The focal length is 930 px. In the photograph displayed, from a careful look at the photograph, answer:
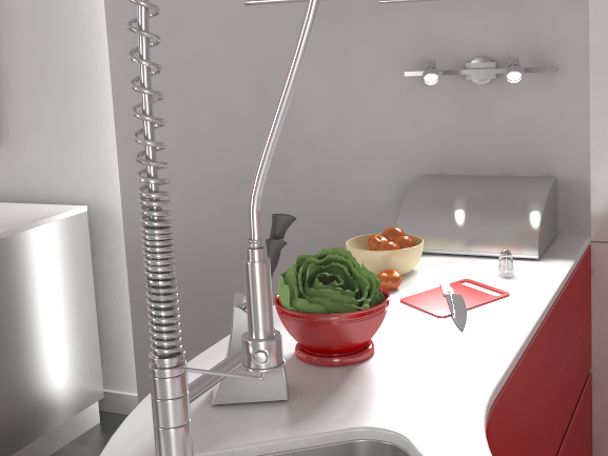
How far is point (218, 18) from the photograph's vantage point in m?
3.08

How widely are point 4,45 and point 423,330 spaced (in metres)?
2.47

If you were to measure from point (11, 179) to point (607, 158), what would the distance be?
2413 millimetres

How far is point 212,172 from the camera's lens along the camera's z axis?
3.22m

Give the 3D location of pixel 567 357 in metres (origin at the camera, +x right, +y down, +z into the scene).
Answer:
(0.67, 0.33, 2.40)

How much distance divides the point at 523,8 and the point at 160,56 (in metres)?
1.25

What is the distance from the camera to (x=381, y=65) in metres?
2.88

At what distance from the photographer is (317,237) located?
10.2ft

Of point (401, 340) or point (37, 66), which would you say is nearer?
point (401, 340)

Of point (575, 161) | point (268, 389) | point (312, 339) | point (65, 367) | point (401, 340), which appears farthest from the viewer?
point (65, 367)

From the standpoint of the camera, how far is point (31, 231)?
3.37 meters

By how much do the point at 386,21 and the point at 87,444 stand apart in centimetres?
197

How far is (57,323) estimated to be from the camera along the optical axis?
139 inches

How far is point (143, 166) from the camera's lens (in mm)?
3333

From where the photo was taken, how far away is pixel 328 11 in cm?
291

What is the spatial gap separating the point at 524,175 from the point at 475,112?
0.77 ft

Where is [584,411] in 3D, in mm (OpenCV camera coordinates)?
(793, 517, 2693)

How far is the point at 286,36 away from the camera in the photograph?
299 cm

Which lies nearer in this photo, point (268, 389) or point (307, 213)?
point (268, 389)

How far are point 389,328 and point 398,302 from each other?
182 millimetres

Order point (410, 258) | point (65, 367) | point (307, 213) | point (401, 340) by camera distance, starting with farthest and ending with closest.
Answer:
point (65, 367) > point (307, 213) > point (410, 258) > point (401, 340)

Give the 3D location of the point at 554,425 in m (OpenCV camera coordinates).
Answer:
(0.59, 0.47, 2.25)

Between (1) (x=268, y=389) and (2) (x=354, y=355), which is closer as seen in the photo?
(1) (x=268, y=389)
